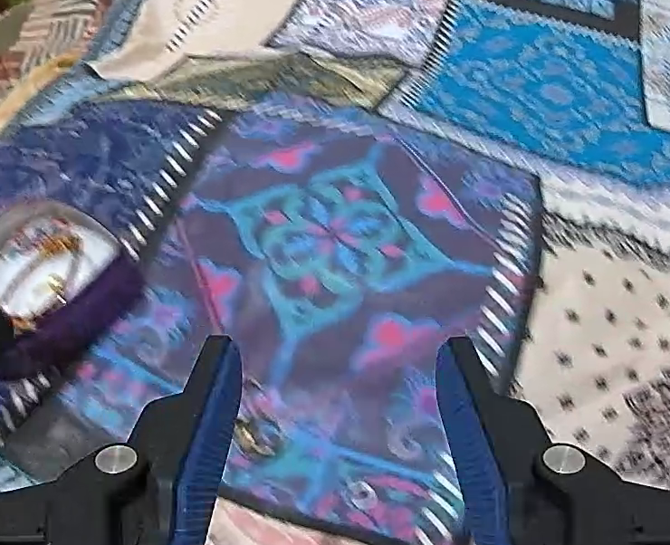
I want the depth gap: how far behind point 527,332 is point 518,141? Approx. 16.4 cm
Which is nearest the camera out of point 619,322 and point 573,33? Point 619,322
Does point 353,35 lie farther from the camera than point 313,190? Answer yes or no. Yes
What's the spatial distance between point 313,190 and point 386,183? Approx. 4.1 cm
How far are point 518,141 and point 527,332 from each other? Approx. 21.7 cm
